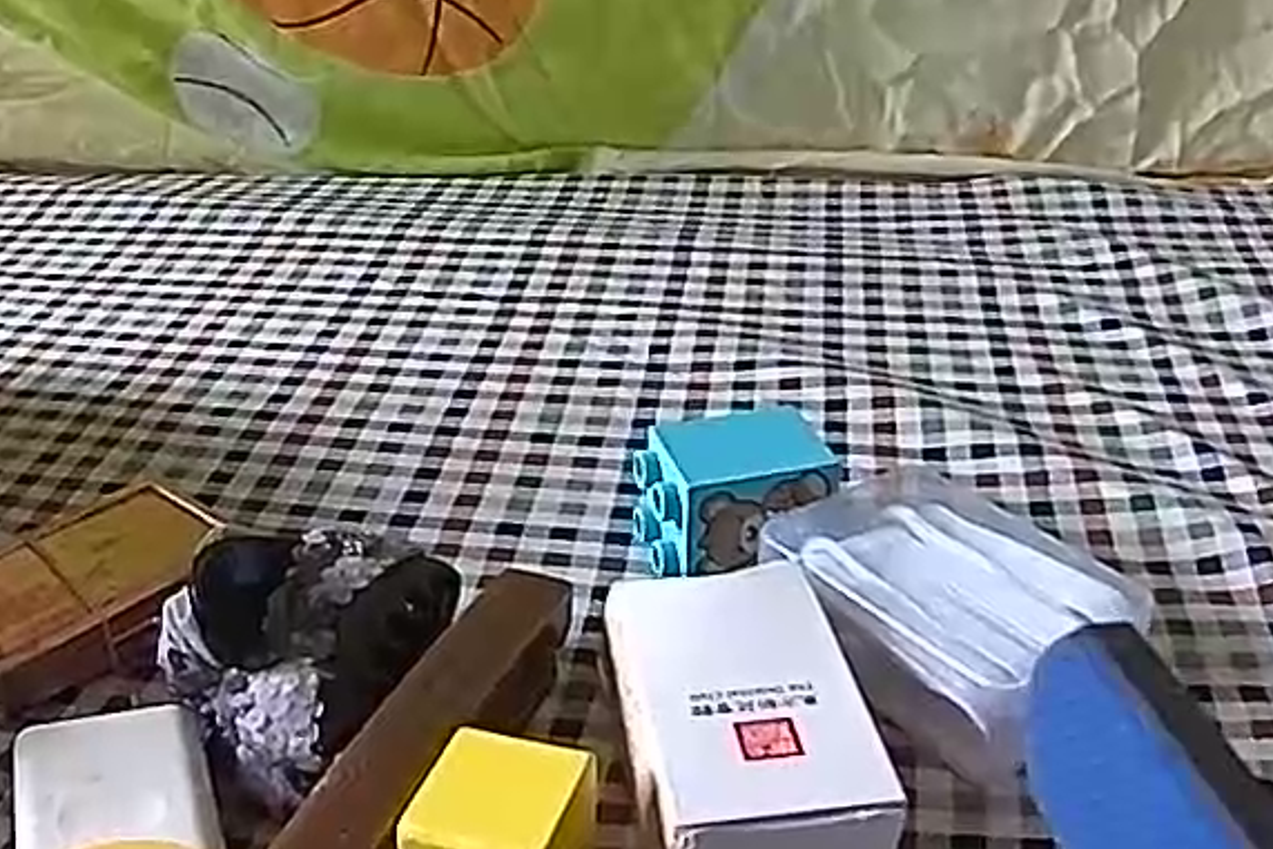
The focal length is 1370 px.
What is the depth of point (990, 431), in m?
0.358
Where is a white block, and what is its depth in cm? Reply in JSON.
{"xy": [121, 787], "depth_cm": 22.4}
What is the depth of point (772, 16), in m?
0.543
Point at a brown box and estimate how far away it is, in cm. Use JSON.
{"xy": [65, 587], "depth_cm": 29.2}
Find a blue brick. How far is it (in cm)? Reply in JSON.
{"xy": [734, 486], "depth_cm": 29.9}
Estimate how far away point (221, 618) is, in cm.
25.4
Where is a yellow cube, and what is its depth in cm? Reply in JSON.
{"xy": [500, 843], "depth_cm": 20.1}
